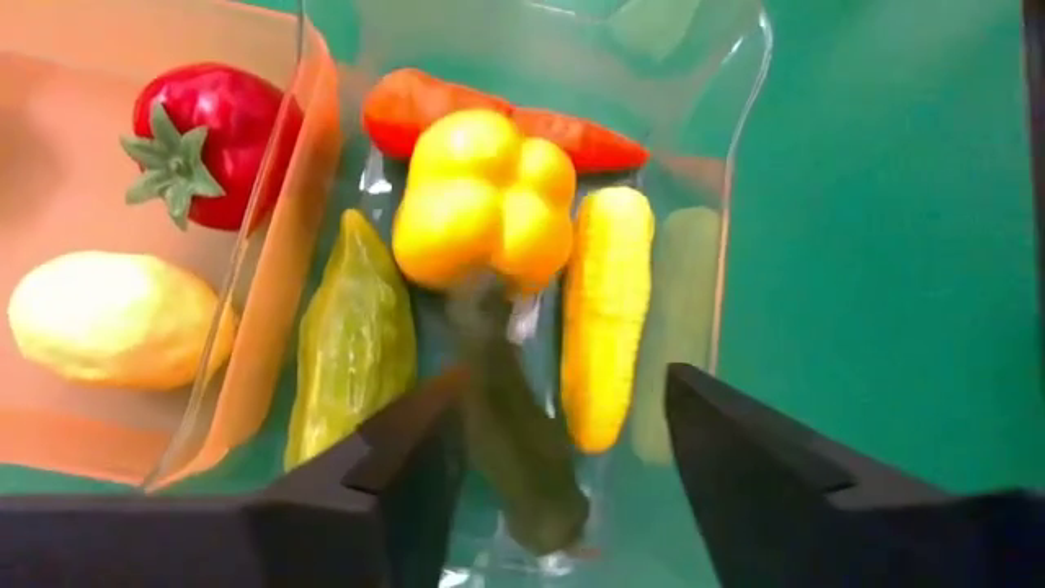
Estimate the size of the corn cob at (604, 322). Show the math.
Physical size ~ 12.1 cm
Edges: (596, 453), (613, 186)
Size in the image = sqrt((613 - 596)**2 + (453 - 186)**2) = 268 px
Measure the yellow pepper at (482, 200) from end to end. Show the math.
Physical size ~ 6.3 cm
Edges: (404, 195), (568, 207)
Size in the image = sqrt((568 - 404)**2 + (207 - 195)**2) = 164 px
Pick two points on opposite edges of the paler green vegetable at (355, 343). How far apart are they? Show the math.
Physical size ~ 4.6 cm
Edges: (300, 337), (415, 350)
Size in the image = sqrt((415 - 300)**2 + (350 - 337)**2) = 116 px
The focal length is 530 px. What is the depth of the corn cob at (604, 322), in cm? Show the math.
Depth = focal length * physical size / size in the image = 530 * 12.1 / 268 = 23.9 cm
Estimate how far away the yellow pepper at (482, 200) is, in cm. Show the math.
Depth = focal length * physical size / size in the image = 530 * 6.3 / 164 = 20.4 cm
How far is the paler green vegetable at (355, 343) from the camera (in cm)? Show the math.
Depth = focal length * physical size / size in the image = 530 * 4.6 / 116 = 21.0 cm
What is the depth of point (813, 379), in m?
0.27
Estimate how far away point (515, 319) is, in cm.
25.6
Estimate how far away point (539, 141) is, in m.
0.21
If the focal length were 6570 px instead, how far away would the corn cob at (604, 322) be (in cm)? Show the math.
Depth = focal length * physical size / size in the image = 6570 * 12.1 / 268 = 296.6 cm
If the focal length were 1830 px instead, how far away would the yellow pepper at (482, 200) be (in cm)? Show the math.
Depth = focal length * physical size / size in the image = 1830 * 6.3 / 164 = 70.3 cm
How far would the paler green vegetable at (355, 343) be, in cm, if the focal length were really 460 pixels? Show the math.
Depth = focal length * physical size / size in the image = 460 * 4.6 / 116 = 18.2 cm
